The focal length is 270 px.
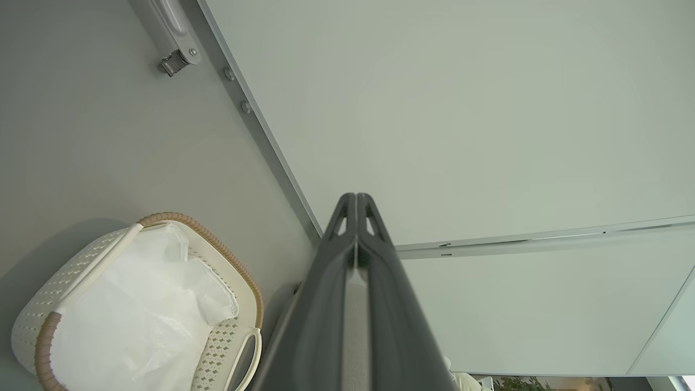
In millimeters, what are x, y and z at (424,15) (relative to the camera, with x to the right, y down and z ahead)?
(147, -331, 507)

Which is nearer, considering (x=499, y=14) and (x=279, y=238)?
(x=499, y=14)

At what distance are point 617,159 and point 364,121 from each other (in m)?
0.586

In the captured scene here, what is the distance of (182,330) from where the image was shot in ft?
1.443

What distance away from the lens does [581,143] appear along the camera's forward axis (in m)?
0.577

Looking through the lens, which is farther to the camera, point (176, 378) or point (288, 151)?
point (288, 151)

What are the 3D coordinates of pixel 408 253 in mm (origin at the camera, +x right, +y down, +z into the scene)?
(208, 235, 929)

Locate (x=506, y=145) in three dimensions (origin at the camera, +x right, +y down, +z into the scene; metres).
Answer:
(0.375, -0.096, 0.625)

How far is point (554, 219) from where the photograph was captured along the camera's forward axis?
72.4 cm

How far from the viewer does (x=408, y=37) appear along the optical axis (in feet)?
1.760

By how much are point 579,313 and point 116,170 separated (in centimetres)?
141.0

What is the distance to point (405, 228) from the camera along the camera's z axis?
2.802ft

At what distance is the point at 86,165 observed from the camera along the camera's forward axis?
15.30 inches

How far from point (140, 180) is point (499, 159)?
77.3cm

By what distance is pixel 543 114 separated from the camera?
1.845 feet

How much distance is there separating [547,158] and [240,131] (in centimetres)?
78.2

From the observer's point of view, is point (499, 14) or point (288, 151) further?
point (288, 151)

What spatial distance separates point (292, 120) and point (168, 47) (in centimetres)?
30.0

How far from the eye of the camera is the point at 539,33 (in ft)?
1.569

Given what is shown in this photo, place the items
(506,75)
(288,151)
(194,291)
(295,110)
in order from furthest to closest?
(288,151) > (295,110) > (506,75) > (194,291)

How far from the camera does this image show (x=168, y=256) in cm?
41.2

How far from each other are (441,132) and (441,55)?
6.88 inches

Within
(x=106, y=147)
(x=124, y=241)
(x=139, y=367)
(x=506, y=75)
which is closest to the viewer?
(x=124, y=241)
